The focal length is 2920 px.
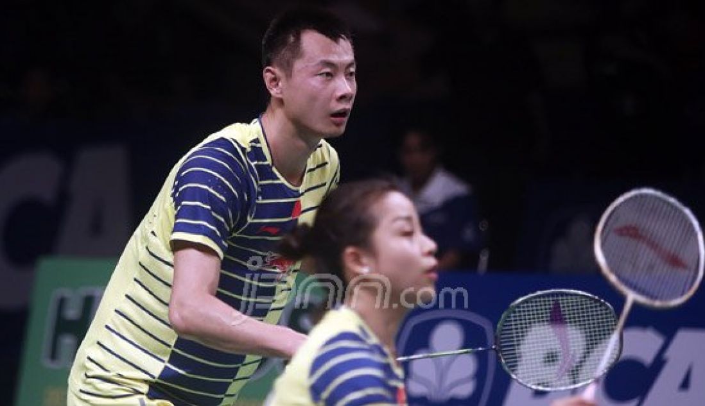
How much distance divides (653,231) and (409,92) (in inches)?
496

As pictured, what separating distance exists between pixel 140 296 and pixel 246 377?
0.66 meters

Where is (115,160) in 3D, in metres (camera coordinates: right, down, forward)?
(-1.51, -0.27, 18.58)

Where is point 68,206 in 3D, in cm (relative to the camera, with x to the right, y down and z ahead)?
(-179, 2, 1842)

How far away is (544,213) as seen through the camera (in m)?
17.0

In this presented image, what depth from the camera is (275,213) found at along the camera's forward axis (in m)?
8.72

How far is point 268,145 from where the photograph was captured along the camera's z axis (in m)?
8.74

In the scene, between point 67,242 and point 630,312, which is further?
point 67,242

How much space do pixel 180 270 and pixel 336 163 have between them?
159cm

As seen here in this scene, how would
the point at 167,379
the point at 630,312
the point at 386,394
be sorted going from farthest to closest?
the point at 630,312 > the point at 167,379 > the point at 386,394

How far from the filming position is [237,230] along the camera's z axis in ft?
28.0

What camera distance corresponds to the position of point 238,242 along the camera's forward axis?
28.2 ft

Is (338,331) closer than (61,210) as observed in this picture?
Yes

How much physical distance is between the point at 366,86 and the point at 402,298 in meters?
15.2

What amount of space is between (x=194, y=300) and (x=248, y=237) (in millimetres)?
817

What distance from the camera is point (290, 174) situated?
350 inches

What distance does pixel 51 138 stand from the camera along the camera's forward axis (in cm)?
1844

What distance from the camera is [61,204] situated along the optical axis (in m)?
18.4

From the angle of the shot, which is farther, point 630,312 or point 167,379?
point 630,312

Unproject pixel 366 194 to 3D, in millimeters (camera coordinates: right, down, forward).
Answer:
(36, -22, 7277)

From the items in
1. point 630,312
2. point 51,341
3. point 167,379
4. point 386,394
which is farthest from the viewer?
point 51,341

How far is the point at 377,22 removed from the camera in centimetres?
2281

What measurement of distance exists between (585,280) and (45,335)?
4204mm
